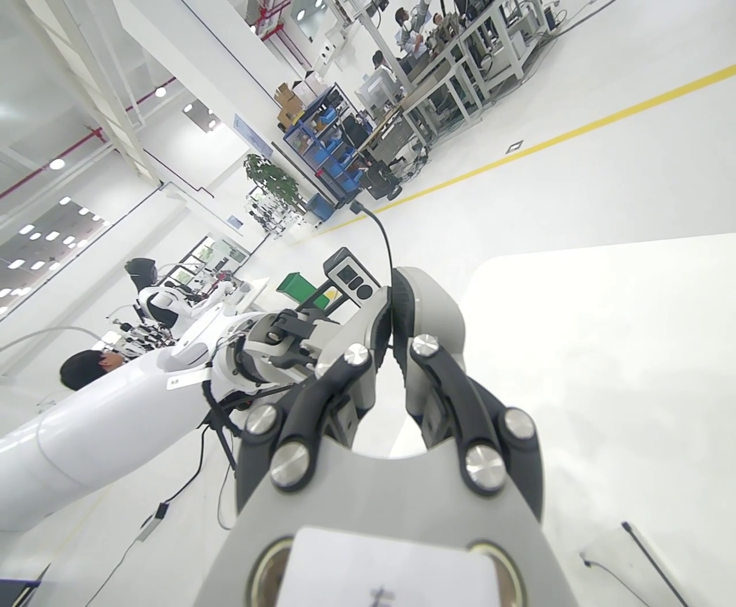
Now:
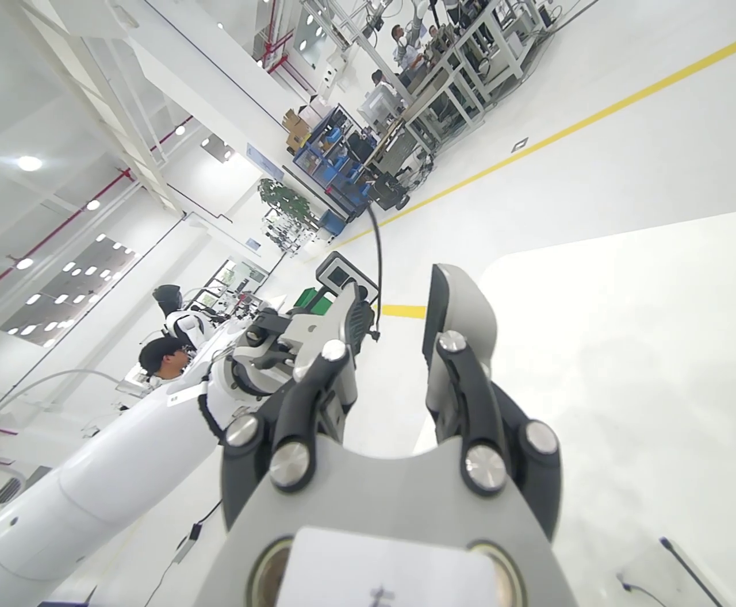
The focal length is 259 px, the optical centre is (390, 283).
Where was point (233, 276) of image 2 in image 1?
[211, 254]
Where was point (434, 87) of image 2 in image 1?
[435, 77]
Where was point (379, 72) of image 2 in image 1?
[380, 54]
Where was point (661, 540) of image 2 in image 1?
[622, 524]
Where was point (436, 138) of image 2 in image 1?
[433, 131]
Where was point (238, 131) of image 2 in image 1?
[226, 101]
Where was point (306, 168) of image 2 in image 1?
[297, 148]
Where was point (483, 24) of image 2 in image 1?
[489, 18]
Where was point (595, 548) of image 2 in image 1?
[561, 529]
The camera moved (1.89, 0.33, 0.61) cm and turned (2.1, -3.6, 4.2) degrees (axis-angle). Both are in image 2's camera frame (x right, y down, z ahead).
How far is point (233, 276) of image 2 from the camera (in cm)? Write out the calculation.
Match in image 1: (211, 254)
Lens distortion: small
With the camera's turn undone = (211, 254) rotated by (-2.1, 3.6, -4.2) degrees = (233, 277)
Parallax in y = 277 - 276 = 1 px, too small to triangulate
Depth ≈ 603.6 cm
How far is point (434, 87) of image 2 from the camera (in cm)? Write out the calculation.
Match in image 1: (435, 77)
Lens distortion: small
With the camera's turn undone = (435, 77) rotated by (-2.1, 3.6, -4.2) degrees = (436, 87)
Parallax in x = 436 - 434 = 2 px, too small to triangulate
Depth ≈ 323.2 cm
